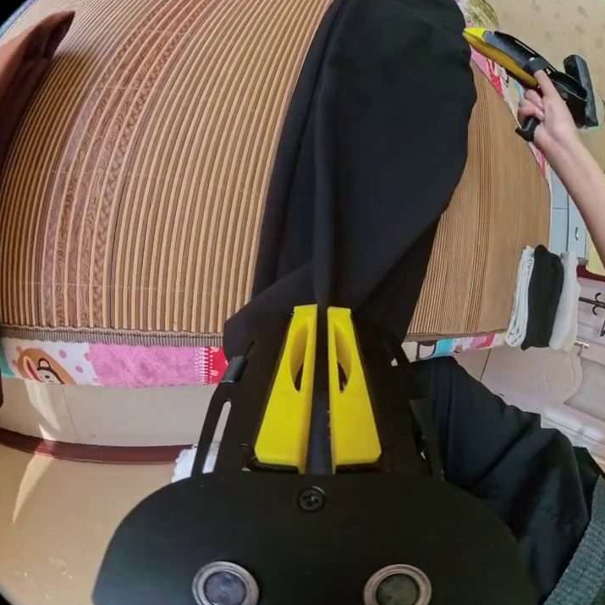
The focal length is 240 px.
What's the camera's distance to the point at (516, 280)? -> Looks like 571 mm.
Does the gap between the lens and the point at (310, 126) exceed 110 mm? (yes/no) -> yes
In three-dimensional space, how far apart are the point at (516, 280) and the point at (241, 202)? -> I'd say 827 mm.
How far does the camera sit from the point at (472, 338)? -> Maybe 419 mm.
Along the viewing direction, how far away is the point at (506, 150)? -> Depth: 435 mm.
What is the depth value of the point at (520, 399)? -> 1606 mm.
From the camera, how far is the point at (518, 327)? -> The camera is 570 mm from the point at (518, 327).
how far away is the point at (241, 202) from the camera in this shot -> It's 209 mm away.
